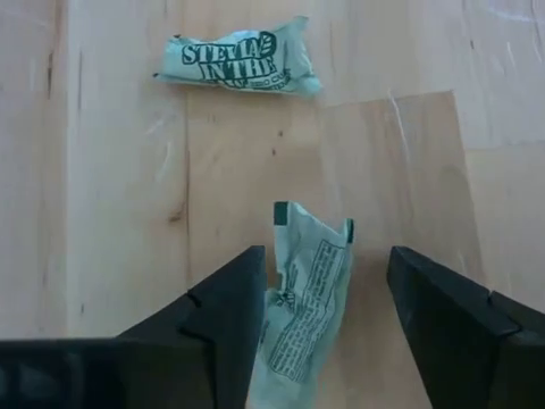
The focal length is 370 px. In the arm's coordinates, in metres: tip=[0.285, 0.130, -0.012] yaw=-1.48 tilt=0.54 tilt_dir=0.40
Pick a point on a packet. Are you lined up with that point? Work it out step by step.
Packet: at (302, 298)
Where the gripper would land: (337, 265)
Gap right in the image ~ -0.008 m
Gap up in the image ~ -0.007 m
Image right, in the arm's axes = (cos(yaw), sin(yaw)) = (cos(-1.48), sin(-1.48)) = (0.091, -0.996)
Image up, in the arm's axes = (-sin(yaw), cos(yaw)) = (0.996, 0.091)
Move = gap right * image right + gap up * image up = -0.008 * (0.091, -0.996) + (-0.007) * (0.996, 0.091) = (-0.008, 0.007) m
New position = tip + move = (0.285, 0.130) + (-0.008, 0.007) = (0.277, 0.137) m
Distance to move = sqrt((-0.008)**2 + 0.007**2) = 0.011 m
Lined up (within 0.02 m)? 0.011 < 0.02, so yes
